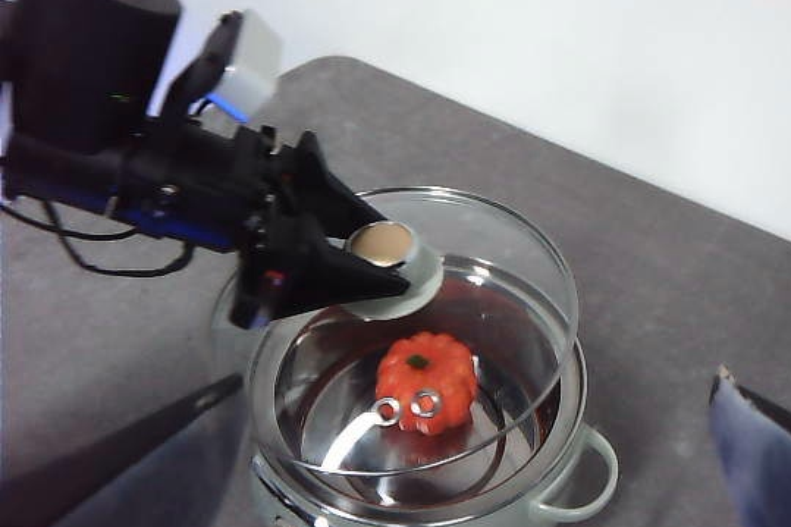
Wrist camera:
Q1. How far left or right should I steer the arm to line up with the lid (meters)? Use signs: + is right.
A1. +0.017

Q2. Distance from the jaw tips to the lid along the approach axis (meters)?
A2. 0.378

